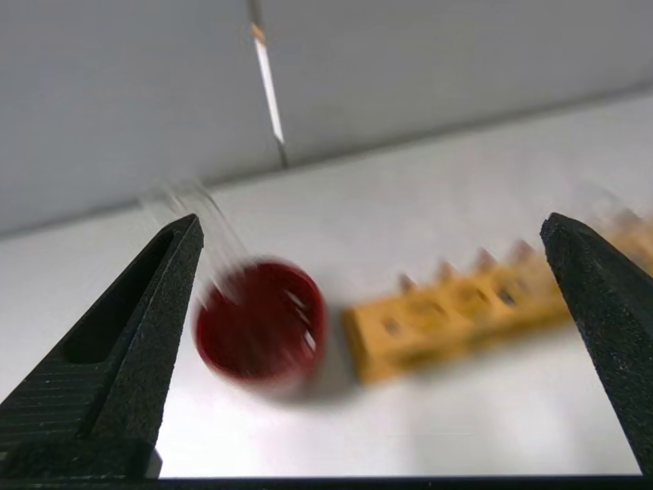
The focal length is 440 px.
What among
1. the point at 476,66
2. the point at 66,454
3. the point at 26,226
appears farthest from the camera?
the point at 26,226

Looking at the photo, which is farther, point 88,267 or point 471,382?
point 88,267

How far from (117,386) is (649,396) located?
93 millimetres

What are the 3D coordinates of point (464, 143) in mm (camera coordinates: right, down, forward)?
(143, -104, 447)

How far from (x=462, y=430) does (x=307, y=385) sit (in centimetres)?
12.0

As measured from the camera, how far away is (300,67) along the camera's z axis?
349mm

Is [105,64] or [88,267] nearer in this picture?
[105,64]

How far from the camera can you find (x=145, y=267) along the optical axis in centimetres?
9.7

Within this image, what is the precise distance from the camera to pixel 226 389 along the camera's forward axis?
343 mm

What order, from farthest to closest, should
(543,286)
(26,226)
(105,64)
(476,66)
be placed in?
(26,226) → (476,66) → (105,64) → (543,286)

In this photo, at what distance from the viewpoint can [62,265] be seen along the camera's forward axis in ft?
1.33

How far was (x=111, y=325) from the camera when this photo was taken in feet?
0.27

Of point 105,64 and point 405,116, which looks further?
point 405,116

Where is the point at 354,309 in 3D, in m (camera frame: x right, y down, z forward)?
(0.018, 0.041, 0.278)

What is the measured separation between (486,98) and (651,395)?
0.40 metres

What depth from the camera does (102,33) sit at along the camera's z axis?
29.1cm

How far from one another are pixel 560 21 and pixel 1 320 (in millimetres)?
543

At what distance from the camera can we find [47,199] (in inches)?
15.77

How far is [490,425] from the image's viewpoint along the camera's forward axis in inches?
12.57

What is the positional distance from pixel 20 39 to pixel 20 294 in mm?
220

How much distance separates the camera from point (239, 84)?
35.0 centimetres

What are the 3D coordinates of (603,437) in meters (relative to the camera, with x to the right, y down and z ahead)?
(0.201, 0.140, 0.310)

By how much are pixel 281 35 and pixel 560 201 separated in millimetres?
292
